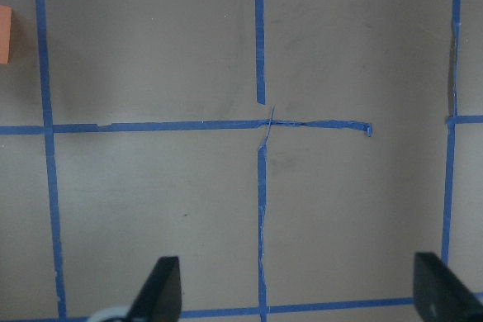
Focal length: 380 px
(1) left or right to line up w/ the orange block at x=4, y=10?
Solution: Left
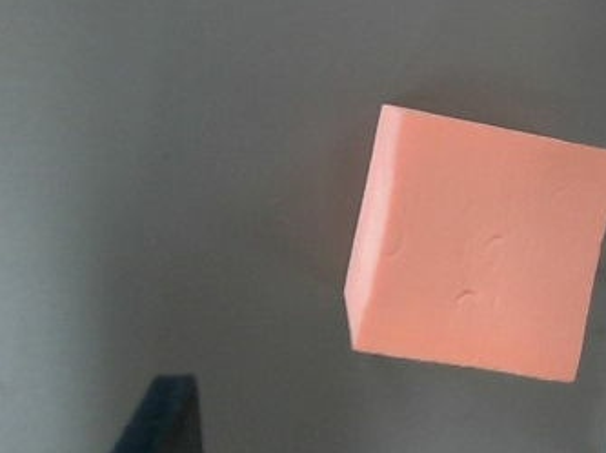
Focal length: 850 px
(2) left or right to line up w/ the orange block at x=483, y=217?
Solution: Right
